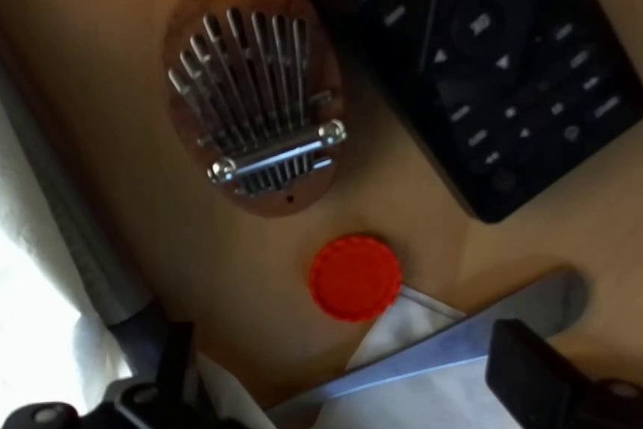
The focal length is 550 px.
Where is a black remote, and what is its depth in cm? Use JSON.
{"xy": [516, 112], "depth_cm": 15.2}
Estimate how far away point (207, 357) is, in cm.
19.3
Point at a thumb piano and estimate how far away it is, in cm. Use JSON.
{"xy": [254, 112], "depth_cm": 15.4}
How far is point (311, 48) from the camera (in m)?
0.149
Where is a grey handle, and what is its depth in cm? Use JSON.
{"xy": [60, 201], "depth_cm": 15.9}
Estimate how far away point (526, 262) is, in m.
0.192
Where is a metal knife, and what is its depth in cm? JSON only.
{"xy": [433, 347], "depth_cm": 19.8}
